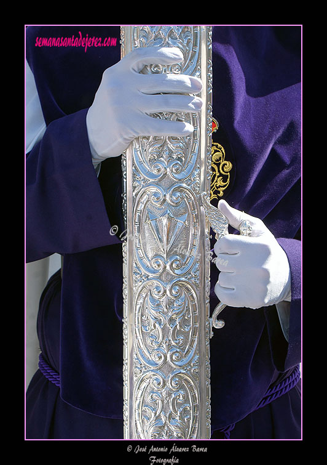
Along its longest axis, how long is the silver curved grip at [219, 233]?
About 7.4 inches.

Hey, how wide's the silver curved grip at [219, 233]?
About 1.7 inches.

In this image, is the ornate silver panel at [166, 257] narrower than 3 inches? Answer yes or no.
No.

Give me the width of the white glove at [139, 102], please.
About 4.7 inches.

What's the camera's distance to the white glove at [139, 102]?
About 43.2 inches.

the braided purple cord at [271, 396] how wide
About 0.7 inches.

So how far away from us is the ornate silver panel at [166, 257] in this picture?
About 44.1 inches.

